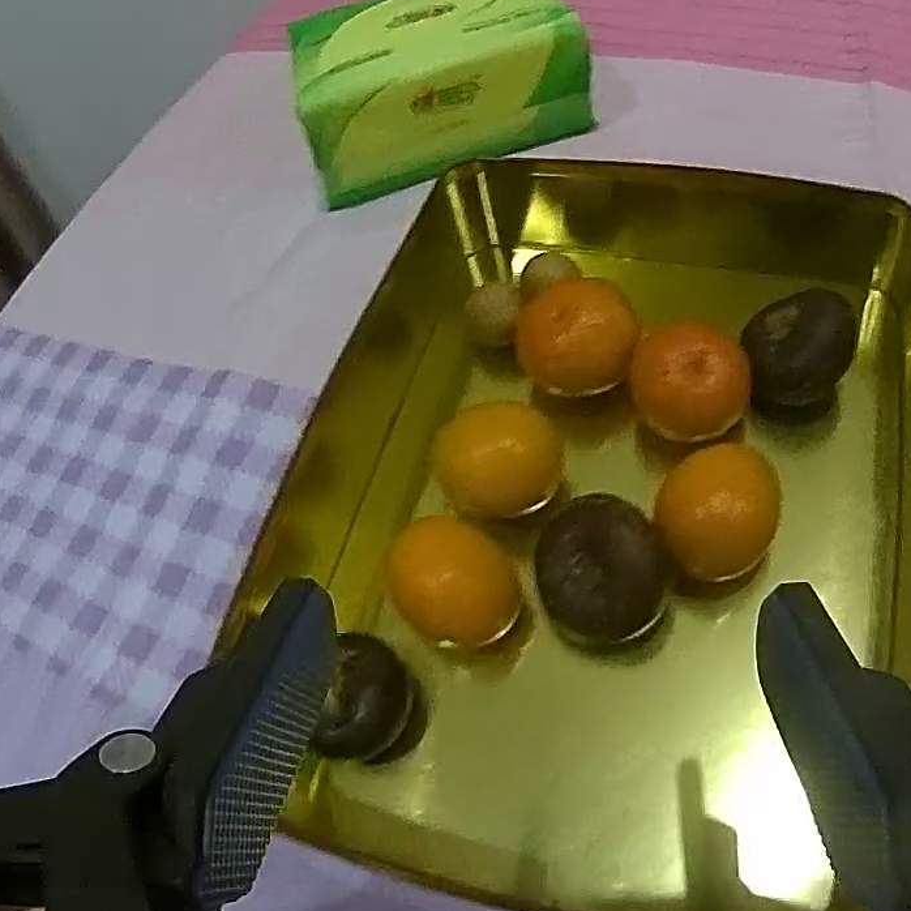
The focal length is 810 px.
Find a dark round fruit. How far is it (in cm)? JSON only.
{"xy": [601, 561], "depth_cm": 21.8}
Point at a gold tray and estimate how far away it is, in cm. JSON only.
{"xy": [615, 791], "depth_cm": 20.4}
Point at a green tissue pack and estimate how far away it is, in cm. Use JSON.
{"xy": [426, 78], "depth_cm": 33.3}
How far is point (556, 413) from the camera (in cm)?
28.3
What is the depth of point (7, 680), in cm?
23.9
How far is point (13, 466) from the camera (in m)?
0.302
